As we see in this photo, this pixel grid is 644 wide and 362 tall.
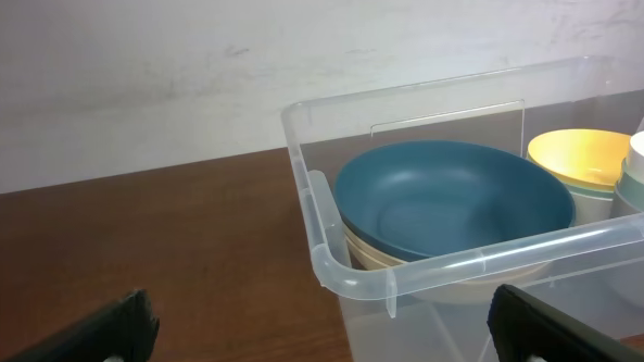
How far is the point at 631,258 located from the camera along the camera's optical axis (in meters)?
0.198

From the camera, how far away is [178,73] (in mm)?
547

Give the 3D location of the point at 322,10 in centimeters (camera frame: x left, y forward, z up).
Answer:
(0.0, 53.3, 25.8)

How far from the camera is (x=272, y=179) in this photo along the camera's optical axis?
0.527 meters

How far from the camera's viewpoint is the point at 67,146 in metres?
0.575

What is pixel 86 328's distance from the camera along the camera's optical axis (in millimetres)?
71

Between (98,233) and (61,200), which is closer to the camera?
(98,233)

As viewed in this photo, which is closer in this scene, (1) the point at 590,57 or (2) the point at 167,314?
(2) the point at 167,314

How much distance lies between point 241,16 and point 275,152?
217mm

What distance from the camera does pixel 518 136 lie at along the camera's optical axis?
1.445ft

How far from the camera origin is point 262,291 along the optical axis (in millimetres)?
333

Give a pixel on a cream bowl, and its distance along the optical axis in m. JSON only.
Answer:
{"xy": [360, 249], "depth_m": 0.278}

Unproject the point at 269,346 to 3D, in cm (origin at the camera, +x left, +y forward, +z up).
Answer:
(4.2, 28.3, -13.3)

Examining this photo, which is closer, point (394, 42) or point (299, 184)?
point (299, 184)

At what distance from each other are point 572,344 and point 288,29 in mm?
551

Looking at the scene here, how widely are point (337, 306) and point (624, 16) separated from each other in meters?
0.706

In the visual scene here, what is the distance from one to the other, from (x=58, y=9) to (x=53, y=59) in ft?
0.233

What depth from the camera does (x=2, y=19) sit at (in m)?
0.485
